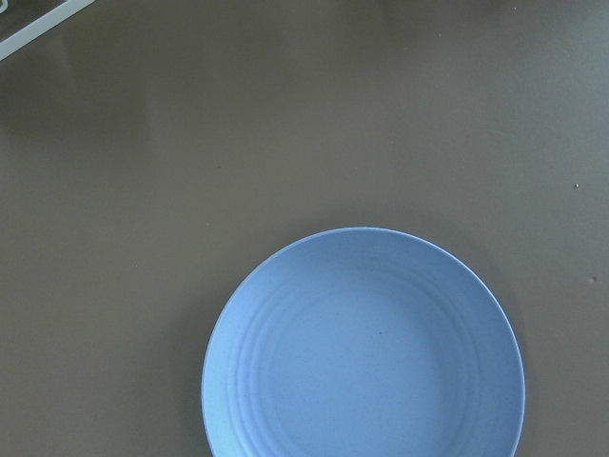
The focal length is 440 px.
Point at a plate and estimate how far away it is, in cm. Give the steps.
Position in the image: (363, 345)
Edge pixels: (209, 342), (516, 342)
Size in the image = 516 - 209 = 307 px
Real size ≈ 21.7 cm
Depth = focal length · real size / size in the image = 440 · 21.7 / 307 = 31.1 cm
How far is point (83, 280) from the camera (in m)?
0.340
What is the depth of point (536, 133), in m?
0.354
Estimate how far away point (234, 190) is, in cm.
34.8
